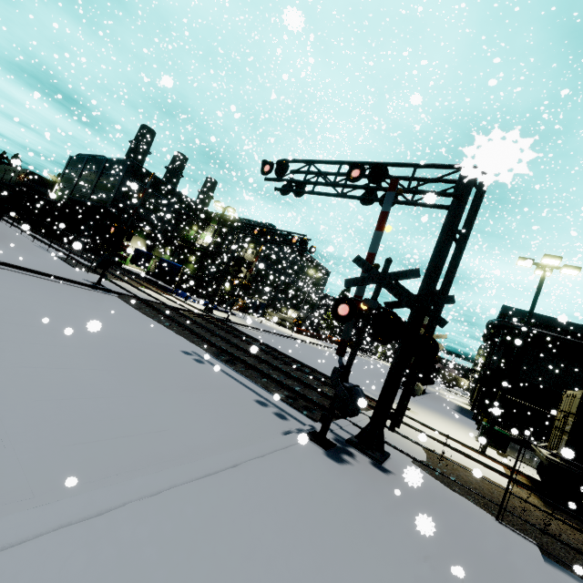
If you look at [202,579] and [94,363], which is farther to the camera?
[94,363]

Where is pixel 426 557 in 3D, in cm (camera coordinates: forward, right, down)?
(467, 217, 426)

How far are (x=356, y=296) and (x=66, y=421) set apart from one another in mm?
6716

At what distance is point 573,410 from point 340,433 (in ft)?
31.1

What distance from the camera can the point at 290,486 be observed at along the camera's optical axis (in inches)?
199

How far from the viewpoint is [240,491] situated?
4430mm

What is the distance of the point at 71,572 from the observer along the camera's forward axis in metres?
2.53

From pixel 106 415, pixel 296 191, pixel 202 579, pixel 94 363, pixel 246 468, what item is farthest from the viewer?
pixel 296 191

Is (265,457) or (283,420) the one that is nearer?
(265,457)

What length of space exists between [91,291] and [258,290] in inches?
1325

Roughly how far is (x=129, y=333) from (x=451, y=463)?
12.6 metres

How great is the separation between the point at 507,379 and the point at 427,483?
9.59 metres

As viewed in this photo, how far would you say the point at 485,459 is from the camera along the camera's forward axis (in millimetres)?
12836

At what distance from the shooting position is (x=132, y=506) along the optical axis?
3.42 metres

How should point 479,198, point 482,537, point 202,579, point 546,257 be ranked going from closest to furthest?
point 202,579 → point 482,537 → point 479,198 → point 546,257

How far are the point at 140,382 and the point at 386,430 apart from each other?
349 inches

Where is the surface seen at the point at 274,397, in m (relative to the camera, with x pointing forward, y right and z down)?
(7.42, -0.43, 2.70)

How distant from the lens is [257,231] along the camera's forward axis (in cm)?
2462

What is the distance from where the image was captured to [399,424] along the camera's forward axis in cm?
845

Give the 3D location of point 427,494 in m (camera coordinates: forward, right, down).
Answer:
(7.00, 3.27, 4.86)

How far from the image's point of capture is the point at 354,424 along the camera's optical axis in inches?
396

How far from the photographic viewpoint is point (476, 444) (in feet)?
50.3

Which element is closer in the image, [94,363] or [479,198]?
[94,363]
